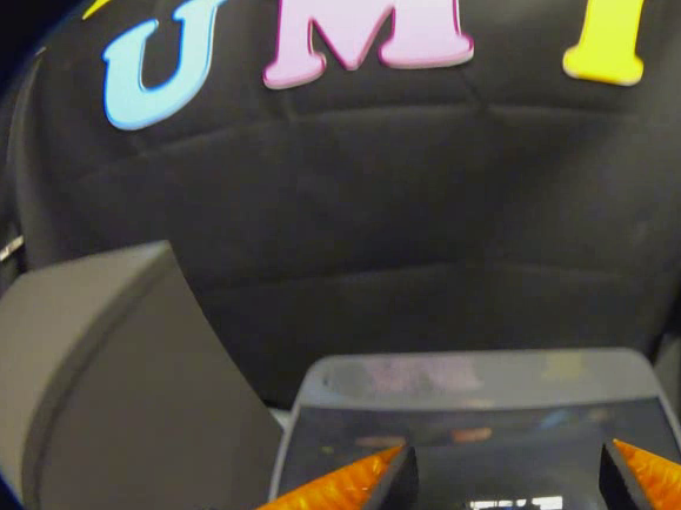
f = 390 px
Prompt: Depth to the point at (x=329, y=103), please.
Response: 62.8 cm

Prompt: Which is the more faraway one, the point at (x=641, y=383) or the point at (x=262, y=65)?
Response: the point at (x=262, y=65)

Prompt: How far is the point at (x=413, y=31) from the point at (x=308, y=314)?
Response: 66.9 cm

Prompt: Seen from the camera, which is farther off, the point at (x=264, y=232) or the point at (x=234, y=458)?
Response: the point at (x=264, y=232)

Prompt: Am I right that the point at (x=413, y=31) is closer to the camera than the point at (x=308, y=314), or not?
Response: yep

